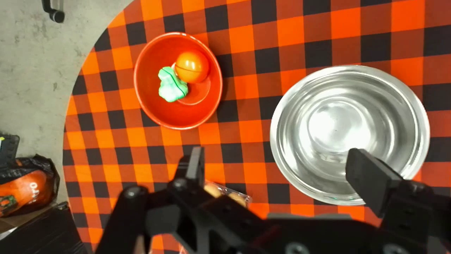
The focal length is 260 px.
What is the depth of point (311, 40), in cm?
41.2
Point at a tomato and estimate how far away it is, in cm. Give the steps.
Pixel: (192, 66)
Opposite edges: (174, 67), (209, 67)
Apparent size = 209 - 174 = 35 px
Real size ≈ 6.0 cm
Distance from the camera = focal length * real size / apparent size = 260 * 6.0 / 35 = 44.6 cm
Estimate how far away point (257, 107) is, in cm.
45.9
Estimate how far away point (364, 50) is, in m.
0.39
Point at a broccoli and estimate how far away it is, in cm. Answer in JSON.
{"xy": [172, 86], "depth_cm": 44.5}
